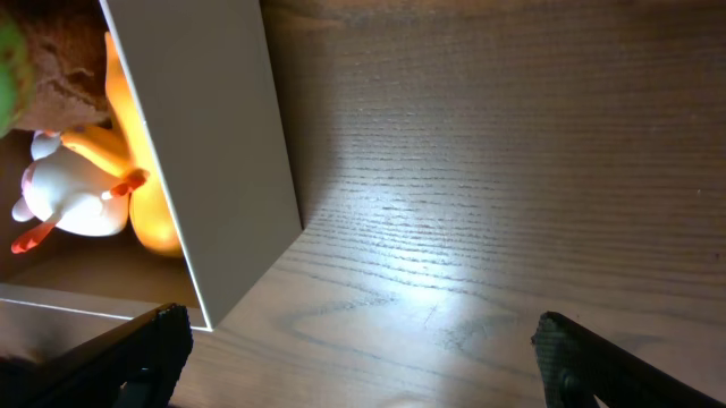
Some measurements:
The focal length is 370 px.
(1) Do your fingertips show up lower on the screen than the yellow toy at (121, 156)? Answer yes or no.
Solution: Yes.
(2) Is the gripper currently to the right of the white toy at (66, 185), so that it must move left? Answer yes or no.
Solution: Yes.
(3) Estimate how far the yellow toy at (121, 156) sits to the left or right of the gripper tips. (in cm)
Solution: Best guess: 12.8 centimetres left.
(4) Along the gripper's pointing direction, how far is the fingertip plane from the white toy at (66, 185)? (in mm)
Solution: 106 millimetres along the approach axis.
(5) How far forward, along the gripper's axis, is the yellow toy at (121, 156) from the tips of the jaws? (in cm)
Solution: Still 11.6 centimetres.
